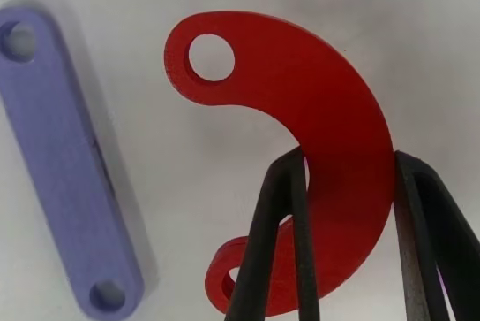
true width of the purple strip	2.0 centimeters.
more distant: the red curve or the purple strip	The purple strip.
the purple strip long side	8.7 centimeters.
